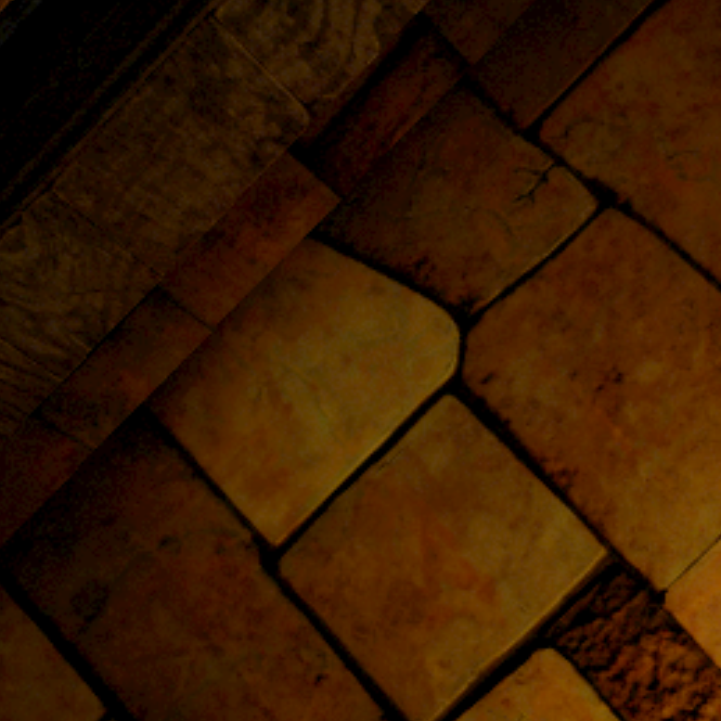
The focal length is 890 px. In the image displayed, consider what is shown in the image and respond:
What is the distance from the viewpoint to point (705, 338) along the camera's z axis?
2.14 meters

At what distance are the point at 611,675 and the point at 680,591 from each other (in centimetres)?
26

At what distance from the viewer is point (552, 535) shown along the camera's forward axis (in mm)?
2271

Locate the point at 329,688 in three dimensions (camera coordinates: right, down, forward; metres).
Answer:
(-0.07, 0.79, 2.45)

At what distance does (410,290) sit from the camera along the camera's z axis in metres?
2.26

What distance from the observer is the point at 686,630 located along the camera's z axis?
2.21m

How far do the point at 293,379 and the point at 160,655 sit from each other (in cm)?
81

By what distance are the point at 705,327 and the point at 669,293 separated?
112 mm

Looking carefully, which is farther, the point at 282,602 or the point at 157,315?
the point at 282,602

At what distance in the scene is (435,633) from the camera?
2365 millimetres

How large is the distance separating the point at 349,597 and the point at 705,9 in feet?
5.59

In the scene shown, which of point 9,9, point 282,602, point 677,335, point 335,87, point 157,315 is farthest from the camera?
point 9,9

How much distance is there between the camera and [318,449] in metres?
2.37

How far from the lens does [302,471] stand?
7.83ft

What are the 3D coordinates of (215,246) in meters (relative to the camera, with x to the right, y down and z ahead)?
(-0.36, -0.30, 2.23)

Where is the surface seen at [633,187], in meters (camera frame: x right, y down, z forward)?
(0.67, -0.43, 2.12)

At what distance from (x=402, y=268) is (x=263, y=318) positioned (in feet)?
1.26

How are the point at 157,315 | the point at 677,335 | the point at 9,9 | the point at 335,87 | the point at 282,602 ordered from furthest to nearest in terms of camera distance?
1. the point at 9,9
2. the point at 282,602
3. the point at 157,315
4. the point at 677,335
5. the point at 335,87

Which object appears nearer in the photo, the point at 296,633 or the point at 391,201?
the point at 391,201

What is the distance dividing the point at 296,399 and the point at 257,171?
2.01 feet

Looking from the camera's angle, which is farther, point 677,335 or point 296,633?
point 296,633

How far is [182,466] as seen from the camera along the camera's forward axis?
244cm

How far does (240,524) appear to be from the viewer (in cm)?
244
